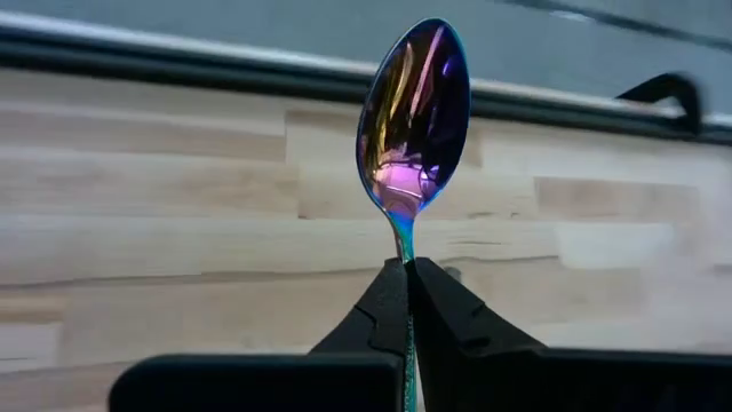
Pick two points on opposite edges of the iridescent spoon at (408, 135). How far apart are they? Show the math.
True span ≈ 3.3 cm
Opposite edges: (361, 117), (459, 156)
Span in pixels = √((459 − 361)² + (156 − 117)²) = 105 px
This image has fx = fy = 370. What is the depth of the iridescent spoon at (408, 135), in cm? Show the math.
Depth = focal length × true span / span in pixels = 370 × 3.3 / 105 = 11.6 cm
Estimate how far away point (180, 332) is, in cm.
23.4
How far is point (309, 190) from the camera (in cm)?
28.1
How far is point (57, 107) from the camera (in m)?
0.25
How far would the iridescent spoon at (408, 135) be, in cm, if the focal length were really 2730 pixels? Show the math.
Depth = focal length × true span / span in pixels = 2730 × 3.3 / 105 = 85.8 cm
